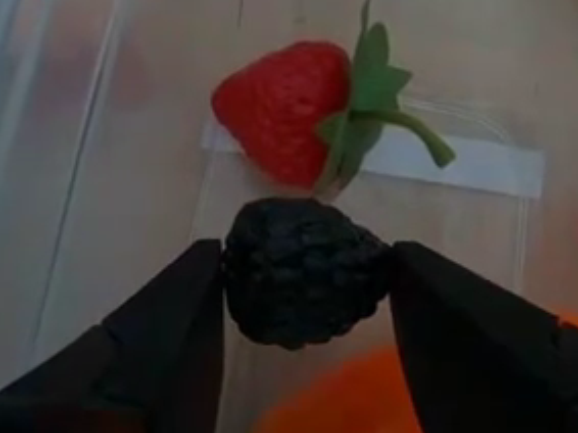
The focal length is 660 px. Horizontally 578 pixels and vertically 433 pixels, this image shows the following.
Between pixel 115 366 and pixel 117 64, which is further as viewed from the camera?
pixel 117 64

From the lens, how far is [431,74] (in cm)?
16.2

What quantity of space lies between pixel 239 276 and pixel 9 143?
8.7 centimetres

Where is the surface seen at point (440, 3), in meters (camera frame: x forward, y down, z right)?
(0.164, -0.054, 0.038)

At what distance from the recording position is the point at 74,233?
0.15 m

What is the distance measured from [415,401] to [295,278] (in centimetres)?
2.5

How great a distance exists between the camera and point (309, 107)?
0.12 metres

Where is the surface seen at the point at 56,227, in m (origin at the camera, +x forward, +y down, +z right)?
(0.151, 0.003, -0.054)

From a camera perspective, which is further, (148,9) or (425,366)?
(148,9)

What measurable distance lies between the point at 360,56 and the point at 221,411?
82 millimetres

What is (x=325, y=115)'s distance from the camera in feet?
0.41

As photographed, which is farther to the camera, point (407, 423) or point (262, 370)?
point (262, 370)

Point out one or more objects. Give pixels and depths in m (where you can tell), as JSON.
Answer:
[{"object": "clear tupperware", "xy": [103, 97]}, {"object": "red strawberry", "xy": [295, 113], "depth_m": 0.126}]

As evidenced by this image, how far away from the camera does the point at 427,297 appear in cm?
9.0

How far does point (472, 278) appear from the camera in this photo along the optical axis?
0.09 metres

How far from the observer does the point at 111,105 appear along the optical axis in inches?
6.11

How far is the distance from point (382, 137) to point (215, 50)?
0.150ft

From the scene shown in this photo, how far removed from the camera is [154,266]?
15.1cm
